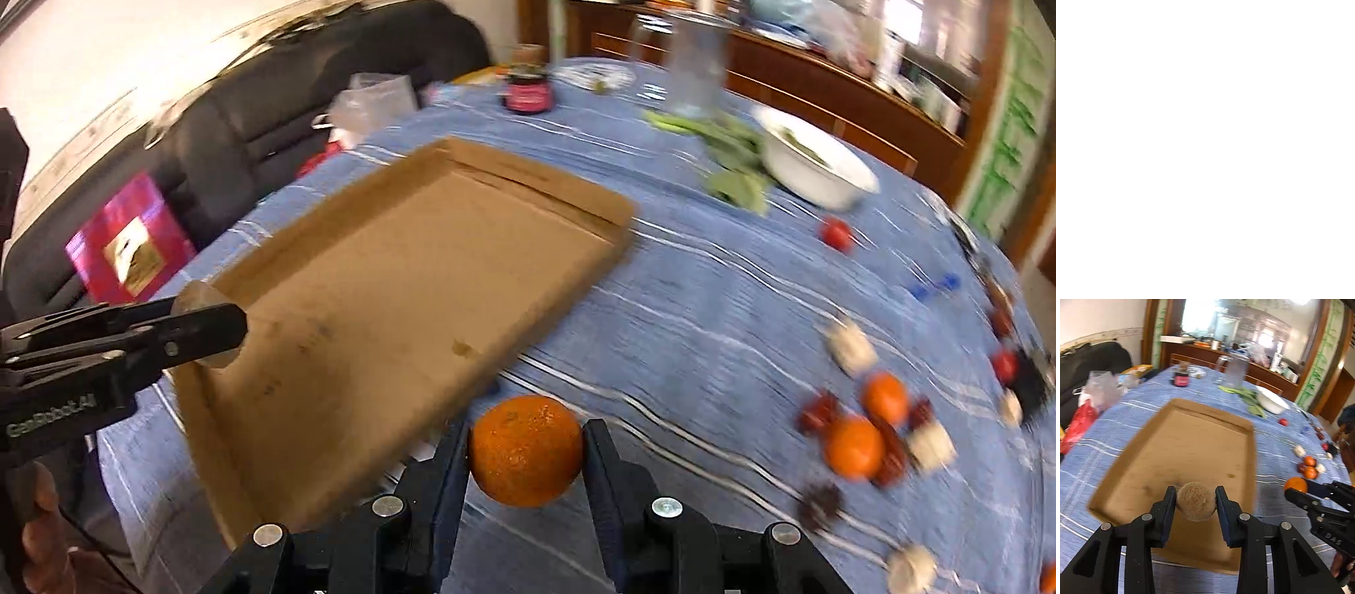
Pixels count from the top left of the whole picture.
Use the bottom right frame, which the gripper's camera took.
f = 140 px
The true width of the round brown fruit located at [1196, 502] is thirty millimetres.
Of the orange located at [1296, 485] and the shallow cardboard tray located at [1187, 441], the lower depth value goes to the orange.
